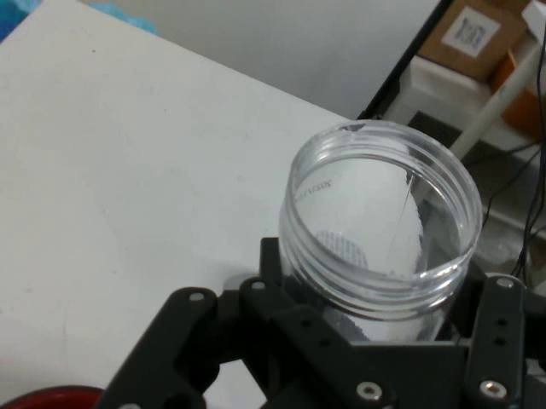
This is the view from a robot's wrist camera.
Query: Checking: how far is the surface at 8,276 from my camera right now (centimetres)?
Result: 46.5
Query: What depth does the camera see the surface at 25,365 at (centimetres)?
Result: 42.3
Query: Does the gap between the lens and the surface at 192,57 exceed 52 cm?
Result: yes
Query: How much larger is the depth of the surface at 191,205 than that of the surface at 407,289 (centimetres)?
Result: 44.7
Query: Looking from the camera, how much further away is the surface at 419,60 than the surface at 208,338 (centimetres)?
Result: 118.3
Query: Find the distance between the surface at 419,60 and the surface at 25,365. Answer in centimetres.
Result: 117.3
